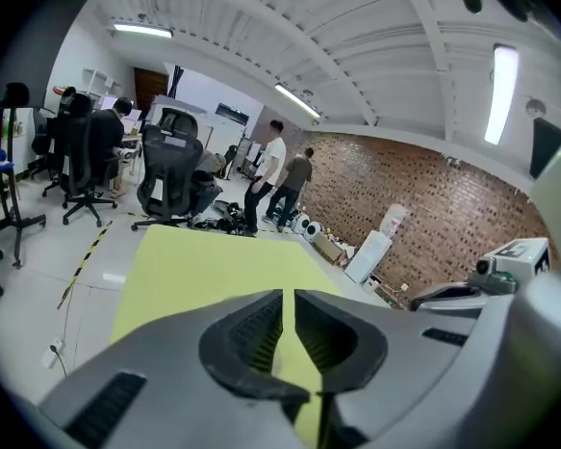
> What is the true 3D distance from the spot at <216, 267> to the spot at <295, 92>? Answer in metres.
4.038
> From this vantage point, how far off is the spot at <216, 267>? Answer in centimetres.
36.3
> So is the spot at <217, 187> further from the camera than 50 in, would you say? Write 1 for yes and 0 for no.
1
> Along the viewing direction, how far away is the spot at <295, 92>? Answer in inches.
106.2
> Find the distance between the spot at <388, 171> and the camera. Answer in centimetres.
206.8
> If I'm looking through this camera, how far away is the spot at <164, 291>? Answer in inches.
9.3
